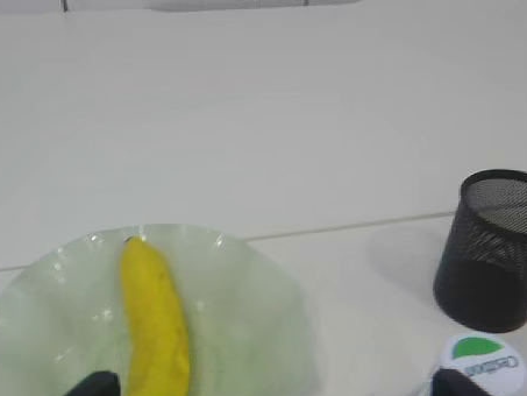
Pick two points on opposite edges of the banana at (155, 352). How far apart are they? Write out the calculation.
True size ≈ 3.6 cm
Edge pixels: (132, 352), (187, 352)
Size in pixels = 187 − 132 = 55 px
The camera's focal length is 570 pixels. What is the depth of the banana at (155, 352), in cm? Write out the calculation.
Distance = focal length × true size ÷ size in pixels = 570 × 3.6 ÷ 55 = 37.3 cm
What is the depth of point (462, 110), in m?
0.733
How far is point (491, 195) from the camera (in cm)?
46.2
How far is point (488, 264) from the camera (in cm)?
42.0
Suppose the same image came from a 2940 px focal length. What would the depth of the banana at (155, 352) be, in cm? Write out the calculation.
Distance = focal length × true size ÷ size in pixels = 2940 × 3.6 ÷ 55 = 192.4 cm
